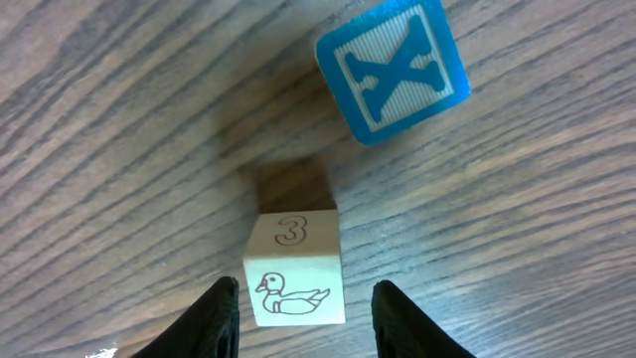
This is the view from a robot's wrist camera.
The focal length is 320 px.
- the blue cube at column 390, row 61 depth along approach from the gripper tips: 0.01 m
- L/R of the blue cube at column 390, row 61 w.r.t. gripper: right
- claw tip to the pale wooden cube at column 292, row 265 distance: 0.01 m
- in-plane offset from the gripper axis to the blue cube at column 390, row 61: right by 0.02 m, up by 0.06 m
